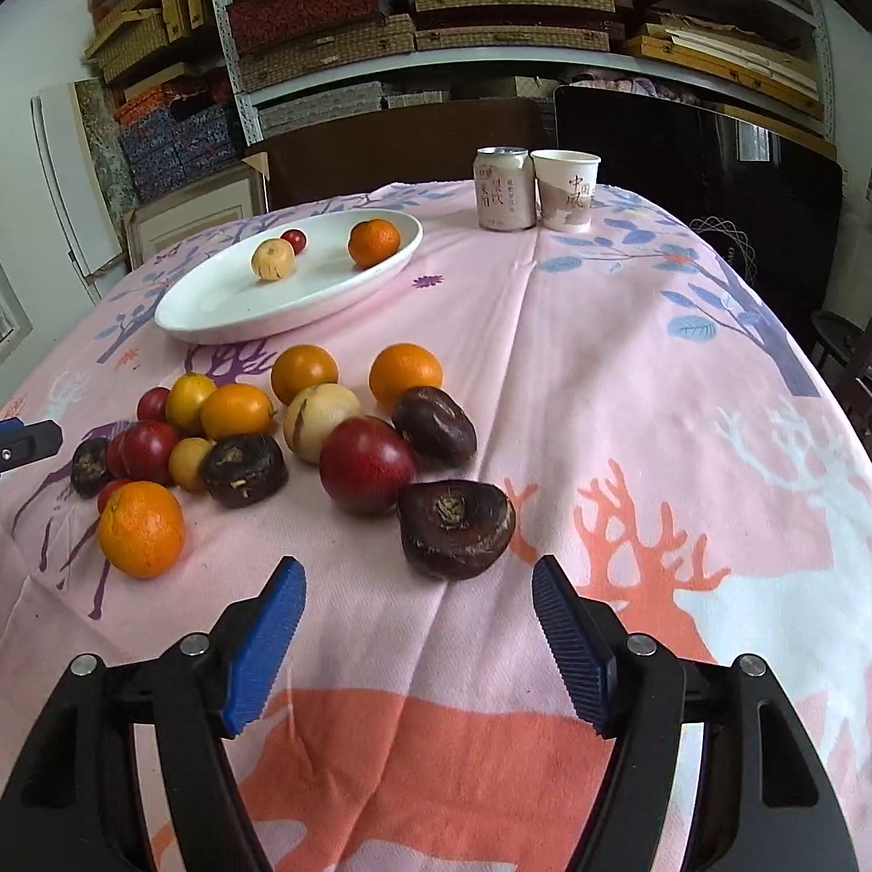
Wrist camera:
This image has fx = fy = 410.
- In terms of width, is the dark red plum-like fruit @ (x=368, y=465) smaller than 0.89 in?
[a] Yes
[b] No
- b
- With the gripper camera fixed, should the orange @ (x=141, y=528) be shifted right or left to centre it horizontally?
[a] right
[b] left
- a
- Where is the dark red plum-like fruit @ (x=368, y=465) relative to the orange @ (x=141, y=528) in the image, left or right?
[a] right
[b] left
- a
